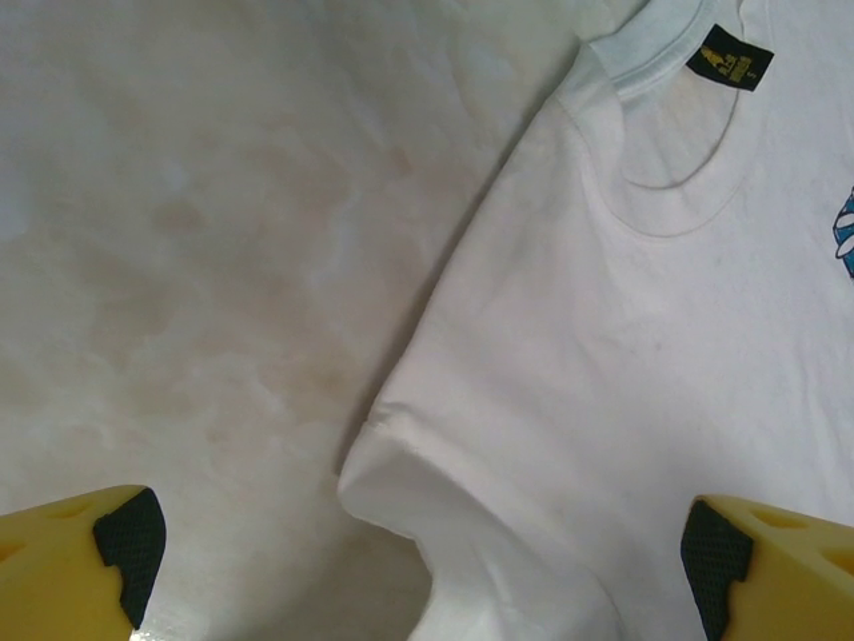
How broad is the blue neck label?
no blue neck label in this image

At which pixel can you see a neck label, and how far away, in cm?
(729, 59), 27.1 cm

